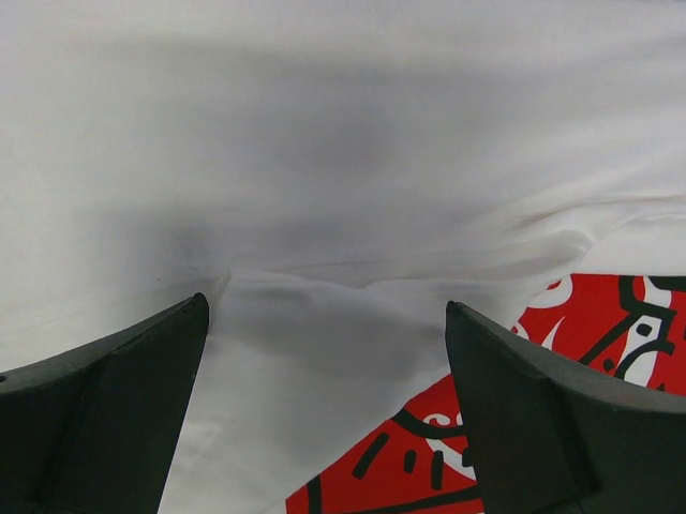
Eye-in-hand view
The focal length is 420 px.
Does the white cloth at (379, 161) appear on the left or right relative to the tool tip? Right.
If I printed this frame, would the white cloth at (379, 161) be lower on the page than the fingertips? No.
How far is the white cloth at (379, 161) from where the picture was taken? 15.9 cm.
